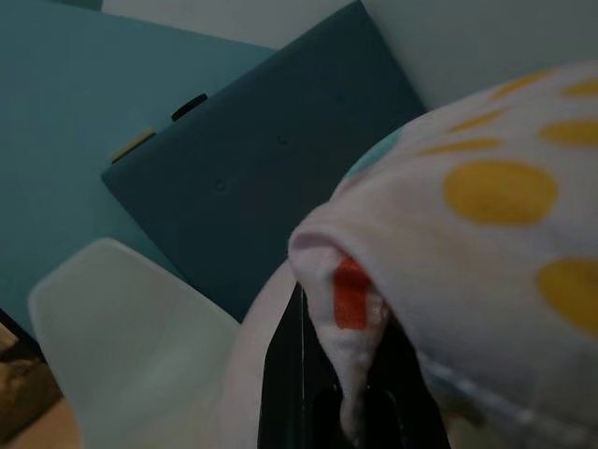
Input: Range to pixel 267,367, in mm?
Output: approx. 69 millimetres
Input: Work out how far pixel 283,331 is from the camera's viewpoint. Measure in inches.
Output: approx. 2.9 inches
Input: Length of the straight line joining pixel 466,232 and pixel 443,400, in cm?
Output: approx. 2.9 centimetres
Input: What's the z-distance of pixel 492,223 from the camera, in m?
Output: approx. 0.066 metres
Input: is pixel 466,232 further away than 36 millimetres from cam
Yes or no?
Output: yes
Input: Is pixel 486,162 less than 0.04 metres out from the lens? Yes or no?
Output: no
